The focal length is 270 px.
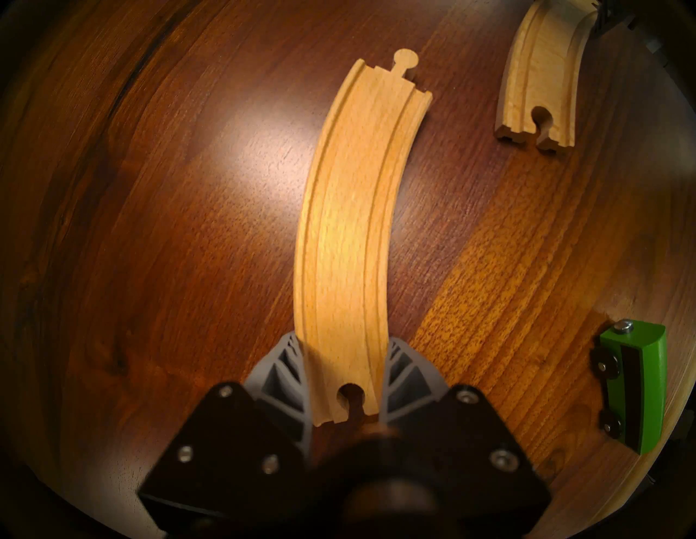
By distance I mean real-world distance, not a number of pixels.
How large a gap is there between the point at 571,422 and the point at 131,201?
0.27 meters

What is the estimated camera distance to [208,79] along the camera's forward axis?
0.13 m

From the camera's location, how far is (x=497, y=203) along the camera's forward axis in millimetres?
122

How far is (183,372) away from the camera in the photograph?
127 millimetres

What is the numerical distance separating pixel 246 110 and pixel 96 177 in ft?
0.33

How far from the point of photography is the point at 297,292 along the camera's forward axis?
11.7 cm

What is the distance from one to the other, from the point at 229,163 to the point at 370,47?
95mm

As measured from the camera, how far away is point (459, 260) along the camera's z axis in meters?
0.12

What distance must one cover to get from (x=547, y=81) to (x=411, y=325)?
143 mm

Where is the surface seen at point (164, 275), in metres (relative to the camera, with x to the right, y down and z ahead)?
(-0.094, 0.002, 0.127)

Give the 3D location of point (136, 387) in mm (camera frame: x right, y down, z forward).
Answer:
(-118, 65, 128)

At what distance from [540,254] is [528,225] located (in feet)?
0.05

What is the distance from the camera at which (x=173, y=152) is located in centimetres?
12.7

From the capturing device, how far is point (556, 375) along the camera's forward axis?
0.12 meters

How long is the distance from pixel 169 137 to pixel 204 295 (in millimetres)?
88

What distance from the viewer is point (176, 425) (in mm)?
127

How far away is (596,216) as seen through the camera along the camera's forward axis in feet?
0.39

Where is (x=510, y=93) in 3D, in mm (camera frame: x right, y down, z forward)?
(78, -85, 110)
